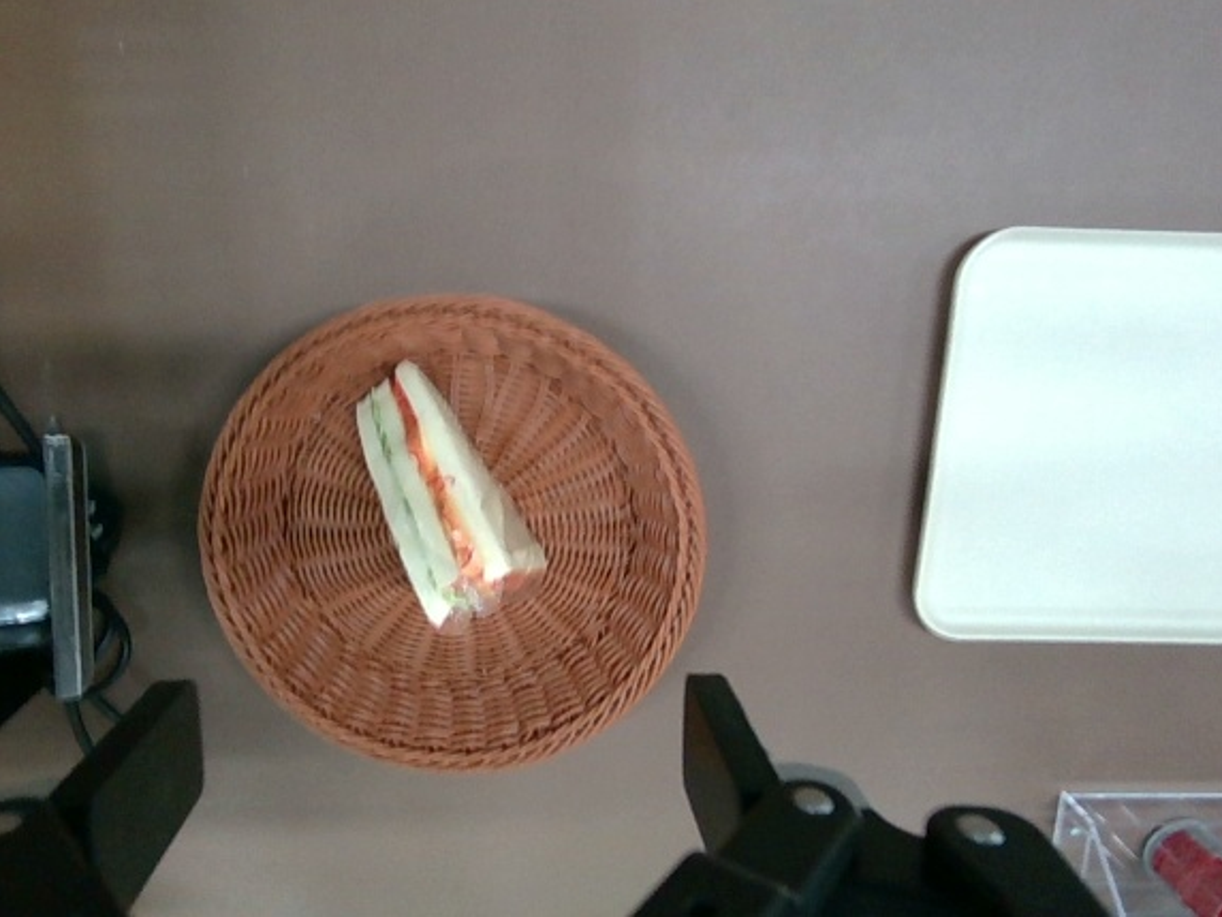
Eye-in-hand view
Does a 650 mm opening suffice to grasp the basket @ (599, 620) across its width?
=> Yep.
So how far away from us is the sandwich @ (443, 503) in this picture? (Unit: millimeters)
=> 427 mm.
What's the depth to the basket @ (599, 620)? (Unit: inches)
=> 21.0 in.
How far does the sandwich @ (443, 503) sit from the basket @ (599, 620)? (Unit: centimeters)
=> 16.4 cm.
